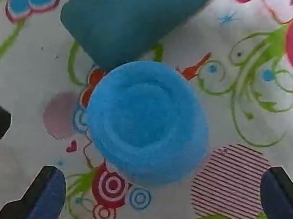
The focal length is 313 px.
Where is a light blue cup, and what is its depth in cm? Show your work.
Location: (147, 121)
Endpoints: (102, 155), (195, 93)
Span in the image = √((195 − 102)² + (155 − 93)²) = 112 px
Real span ≈ 5.3 cm
Depth = focal length × real span ÷ span in the image = 313 × 5.3 ÷ 112 = 14.8 cm
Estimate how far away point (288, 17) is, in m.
0.24
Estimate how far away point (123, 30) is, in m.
0.20
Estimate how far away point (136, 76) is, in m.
0.15
